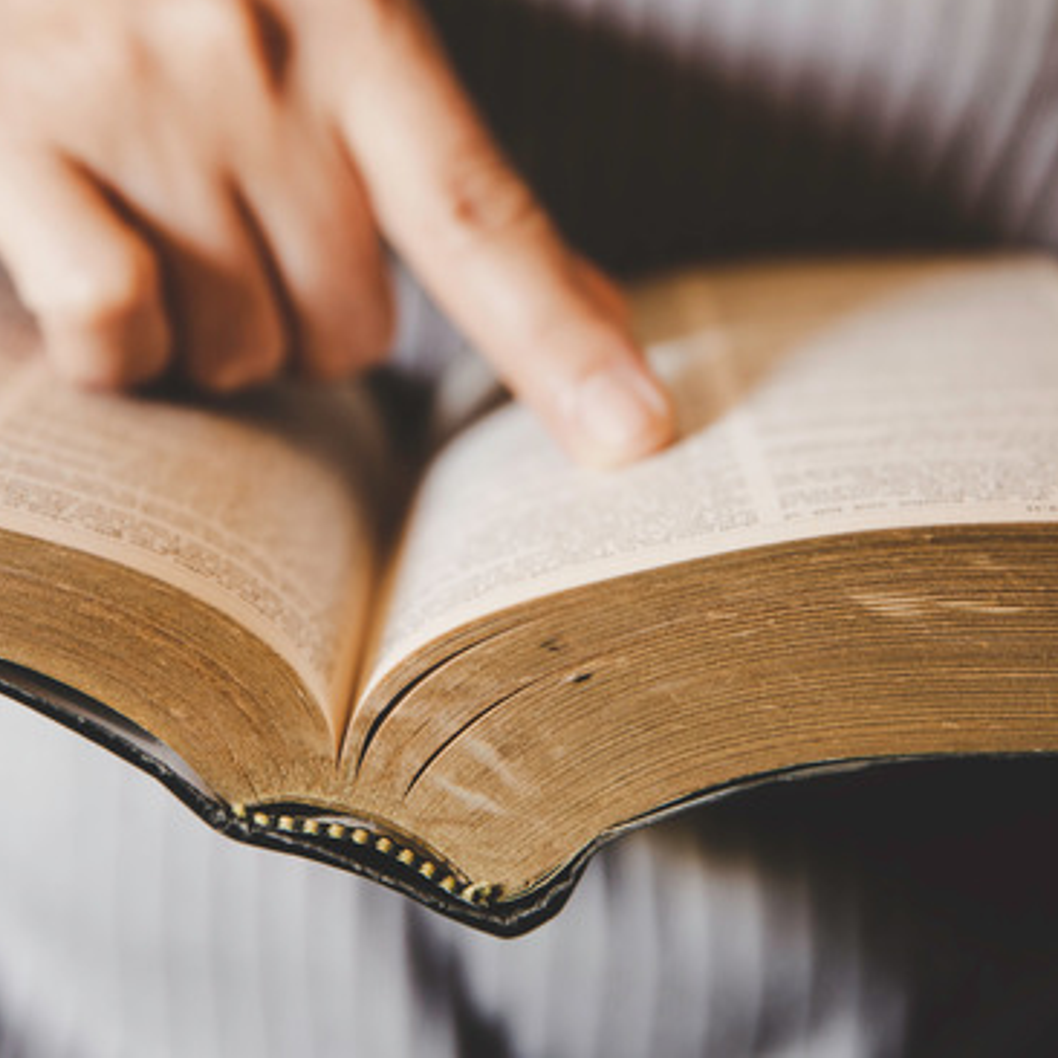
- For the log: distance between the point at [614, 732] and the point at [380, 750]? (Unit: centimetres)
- About 3 centimetres.
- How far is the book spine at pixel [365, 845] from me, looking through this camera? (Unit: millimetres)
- About 213 millimetres.
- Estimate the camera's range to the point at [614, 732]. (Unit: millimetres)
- About 213 millimetres.
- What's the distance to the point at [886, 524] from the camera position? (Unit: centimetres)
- About 22 centimetres.
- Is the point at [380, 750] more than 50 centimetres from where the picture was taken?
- No.
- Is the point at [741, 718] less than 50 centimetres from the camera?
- Yes.
